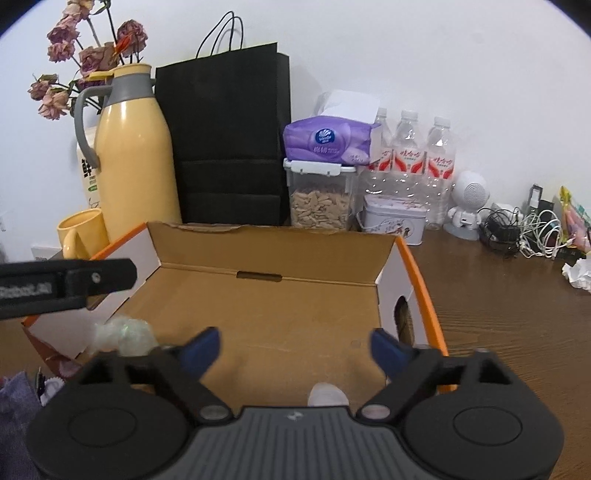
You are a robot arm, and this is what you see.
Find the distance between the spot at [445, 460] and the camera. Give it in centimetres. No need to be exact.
around 4 centimetres
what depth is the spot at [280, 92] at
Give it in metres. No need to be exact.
around 0.37 metres
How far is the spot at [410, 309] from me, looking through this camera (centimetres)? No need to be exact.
around 21 centimetres
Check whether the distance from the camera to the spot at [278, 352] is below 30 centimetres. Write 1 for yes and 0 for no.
1
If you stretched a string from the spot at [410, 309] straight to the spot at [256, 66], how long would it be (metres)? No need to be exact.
around 0.41 metres
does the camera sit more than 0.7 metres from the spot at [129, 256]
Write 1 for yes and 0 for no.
0
